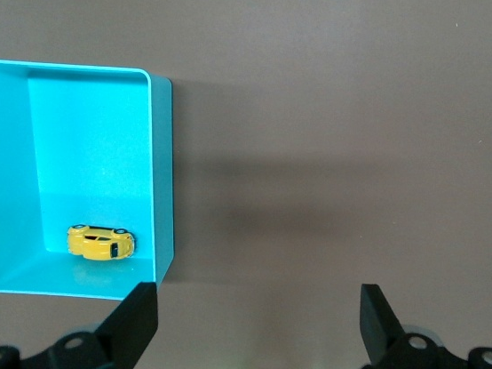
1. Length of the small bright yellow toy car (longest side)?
101 millimetres
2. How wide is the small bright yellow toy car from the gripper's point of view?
53 millimetres
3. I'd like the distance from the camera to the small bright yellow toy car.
533 millimetres
